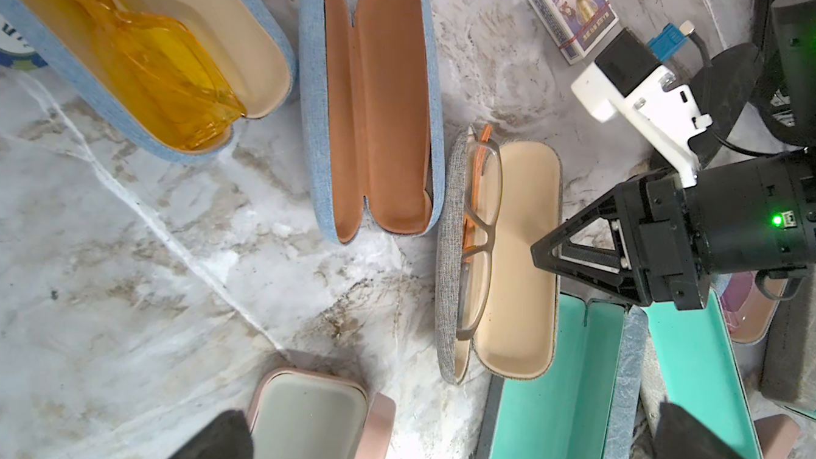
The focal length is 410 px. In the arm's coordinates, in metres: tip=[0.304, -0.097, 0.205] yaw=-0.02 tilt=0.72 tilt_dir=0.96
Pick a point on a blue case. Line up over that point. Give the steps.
Blue case: pixel (371, 98)
Spot straight below the gripper: (324, 311)
Gap right in the picture ≈ 0.023 m
Gap up in the picture ≈ 0.129 m
Picture right, in the arm's axes = (cos(yaw), sin(yaw)) = (cos(-0.02), sin(-0.02)) = (1.000, -0.020)
Picture up, in the arm's axes = (-sin(yaw), cos(yaw)) = (0.020, 1.000)
Move = gap right · picture right + gap up · picture up = 0.023 · (1.000, -0.020) + 0.129 · (0.020, 1.000) = (0.026, 0.129) m
Goal = tip + move = (0.304, -0.097) + (0.026, 0.129) = (0.330, 0.032) m
Length of the move = √(0.026² + 0.129²) = 0.132 m
Already lined up (within 0.02 m)? 0.132 ≥ 0.02, so no
